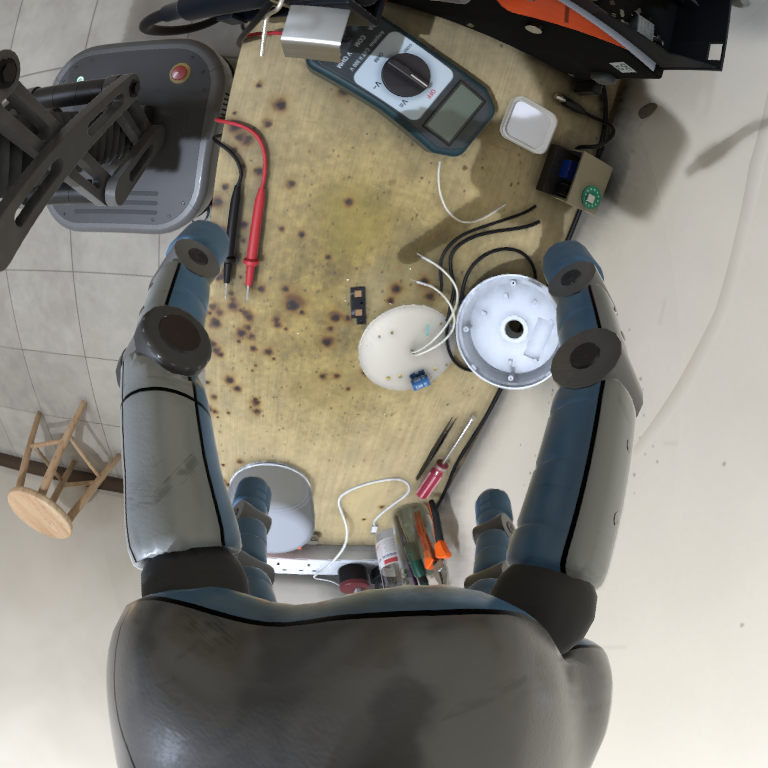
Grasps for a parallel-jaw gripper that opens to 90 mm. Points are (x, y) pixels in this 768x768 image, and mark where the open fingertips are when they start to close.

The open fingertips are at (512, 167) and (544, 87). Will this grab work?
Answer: Yes

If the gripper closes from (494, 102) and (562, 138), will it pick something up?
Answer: No

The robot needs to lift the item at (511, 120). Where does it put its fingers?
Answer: [[519, 158], [534, 91]]

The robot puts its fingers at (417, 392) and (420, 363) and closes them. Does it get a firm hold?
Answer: Yes

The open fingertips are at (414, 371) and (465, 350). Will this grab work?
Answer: No

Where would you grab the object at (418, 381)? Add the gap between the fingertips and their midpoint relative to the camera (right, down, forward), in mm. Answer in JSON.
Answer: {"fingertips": [[420, 391], [421, 364]], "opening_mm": 36, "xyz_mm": [40, -6, 403]}

